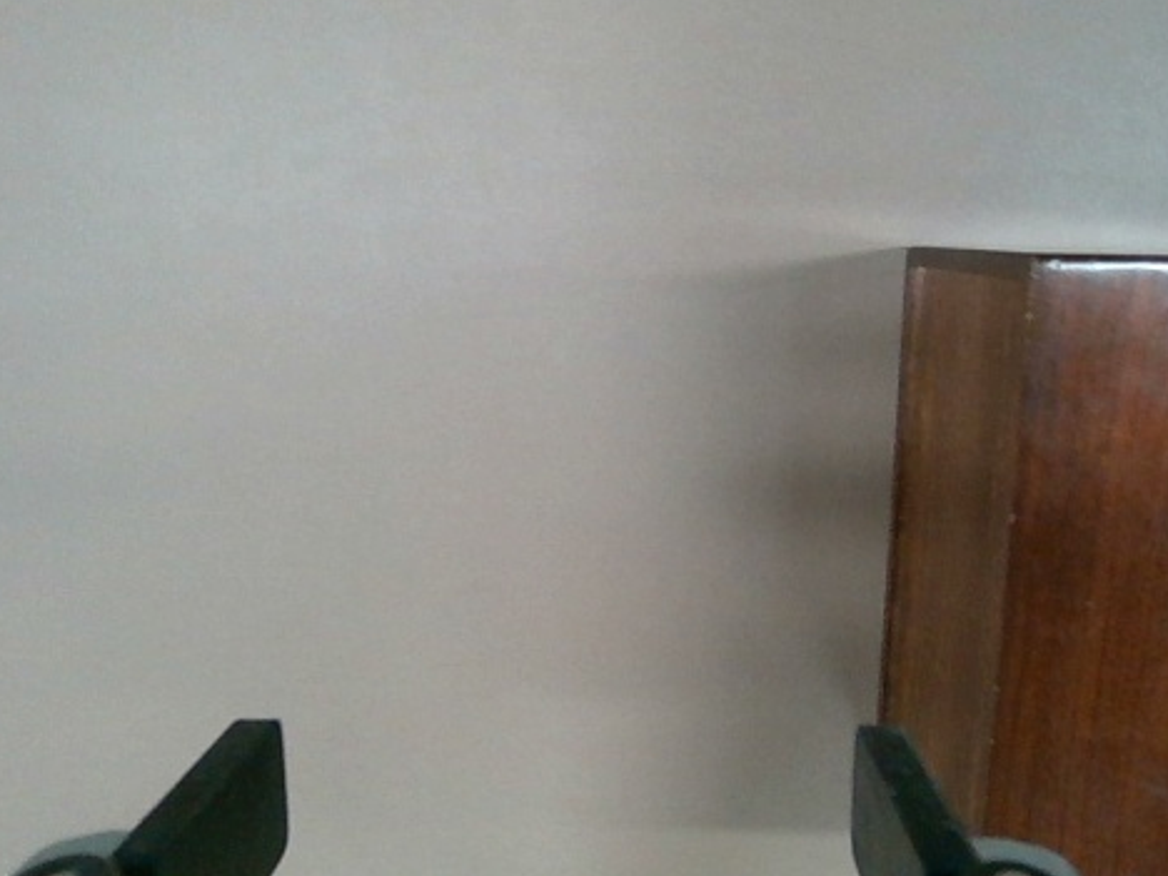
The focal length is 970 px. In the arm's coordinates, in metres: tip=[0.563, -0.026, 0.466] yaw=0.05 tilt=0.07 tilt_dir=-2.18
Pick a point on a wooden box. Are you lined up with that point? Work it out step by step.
Wooden box: at (1151, 672)
Where the gripper would land: (643, 402)
Error right in the picture ≈ 0.231 m
Error up in the picture ≈ -0.098 m
Picture right, in the arm's axes = (cos(yaw), sin(yaw)) = (cos(0.05), sin(0.05)) = (0.999, 0.050)
Picture up, in the arm's axes = (-sin(yaw), cos(yaw)) = (-0.050, 0.999)
Move = error right · picture right + error up · picture up = 0.231 · (0.999, 0.050) + (-0.098) · (-0.050, 0.999) = (0.236, -0.086) m
Goal = tip + move = (0.563, -0.026) + (0.236, -0.086) = (0.799, -0.112) m
Distance to move = √(0.236² + (-0.086)²) = 0.251 m
Lined up (within 0.02 m)? 0.251 ≥ 0.02, so no
